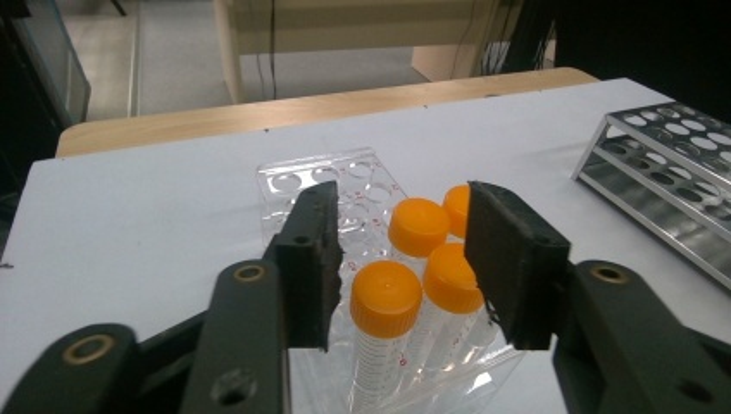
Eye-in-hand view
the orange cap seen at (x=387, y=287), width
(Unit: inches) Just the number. 0.8
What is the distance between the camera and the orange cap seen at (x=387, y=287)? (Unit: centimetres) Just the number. 10.8
